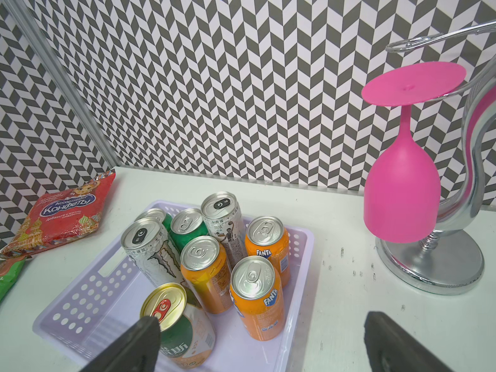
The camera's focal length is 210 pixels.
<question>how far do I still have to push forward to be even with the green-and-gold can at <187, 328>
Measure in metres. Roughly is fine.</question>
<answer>approx. 0.10 metres</answer>
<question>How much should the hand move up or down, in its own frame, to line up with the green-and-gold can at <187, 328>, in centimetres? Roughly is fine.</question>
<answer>down: 15 centimetres</answer>
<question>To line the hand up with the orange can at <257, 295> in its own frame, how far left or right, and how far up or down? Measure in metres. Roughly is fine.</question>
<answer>right: 0.01 metres, then down: 0.11 metres</answer>
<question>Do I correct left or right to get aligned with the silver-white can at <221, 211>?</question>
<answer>left</answer>
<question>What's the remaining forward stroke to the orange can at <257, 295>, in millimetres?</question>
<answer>approx. 108 millimetres</answer>
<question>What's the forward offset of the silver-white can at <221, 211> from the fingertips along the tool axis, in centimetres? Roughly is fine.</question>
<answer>approx. 20 centimetres</answer>
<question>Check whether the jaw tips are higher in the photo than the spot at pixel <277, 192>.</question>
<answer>no</answer>
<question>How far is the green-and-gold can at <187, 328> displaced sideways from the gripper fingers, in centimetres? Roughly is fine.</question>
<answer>left: 7 centimetres</answer>
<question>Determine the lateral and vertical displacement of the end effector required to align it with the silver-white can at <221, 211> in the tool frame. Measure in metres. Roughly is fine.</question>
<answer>left: 0.04 metres, then down: 0.06 metres</answer>
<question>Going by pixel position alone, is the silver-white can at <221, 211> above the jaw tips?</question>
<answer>yes</answer>
